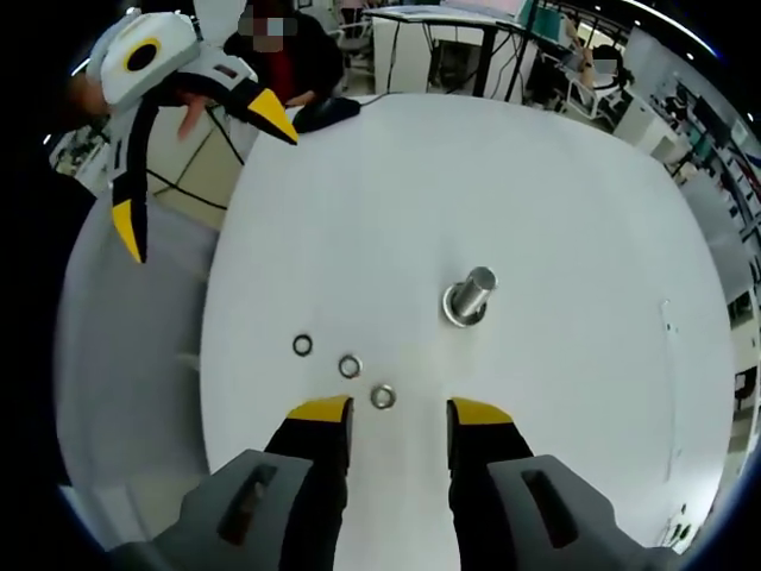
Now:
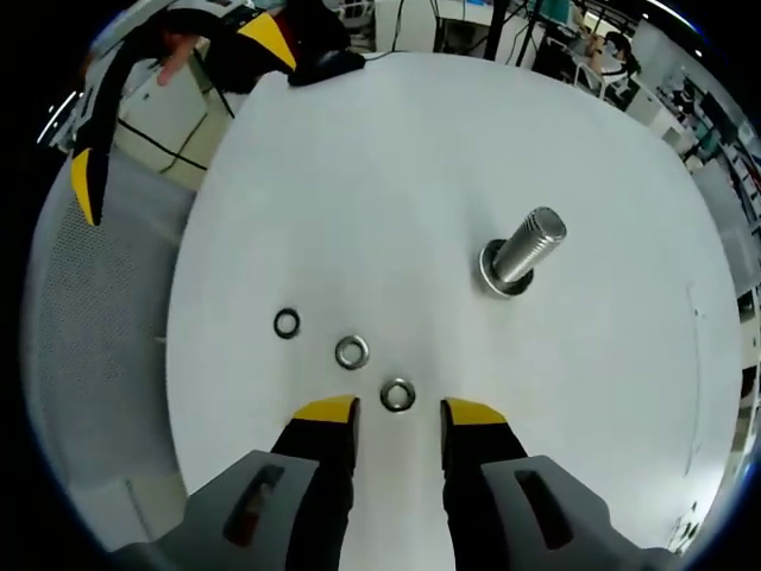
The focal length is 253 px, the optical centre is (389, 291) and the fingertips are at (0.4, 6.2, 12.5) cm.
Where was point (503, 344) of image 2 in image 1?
[463, 361]
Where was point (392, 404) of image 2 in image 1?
[378, 403]
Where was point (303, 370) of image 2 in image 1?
[316, 380]
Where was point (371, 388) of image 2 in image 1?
[364, 391]
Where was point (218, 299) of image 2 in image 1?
[245, 326]
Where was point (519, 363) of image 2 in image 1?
[476, 375]
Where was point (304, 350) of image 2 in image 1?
[317, 365]
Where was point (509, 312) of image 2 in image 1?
[468, 337]
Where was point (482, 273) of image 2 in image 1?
[445, 310]
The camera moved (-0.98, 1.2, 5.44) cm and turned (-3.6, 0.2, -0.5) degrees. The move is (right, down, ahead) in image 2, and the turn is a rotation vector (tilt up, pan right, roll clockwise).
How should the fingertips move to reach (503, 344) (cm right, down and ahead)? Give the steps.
Same point in image 1: (463, 361)
Lens distortion: too large to triangulate
Depth ~ 13.7 cm
Right of the camera ~ 6.8 cm
Down from the camera ~ 3.1 cm
From the fingertips = (right, down, depth) - fingertips = (6.8, 3.1, 13.7) - (0.4, 6.2, 12.5) = (6.4, -3.1, 1.2) cm
If I closed now, would that point be between the fingertips? no
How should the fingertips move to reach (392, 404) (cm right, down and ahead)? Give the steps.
Same point in image 1: (378, 403)
Lens distortion: too large to triangulate
Depth ~ 12.8 cm
Right of the camera ~ 0.2 cm
Down from the camera ~ 6.1 cm
From the fingertips = (right, down, depth) - fingertips = (0.2, 6.1, 12.8) - (0.4, 6.2, 12.5) = (-0.2, -0.1, 0.3) cm
If I closed now, would that point be between the fingertips? yes
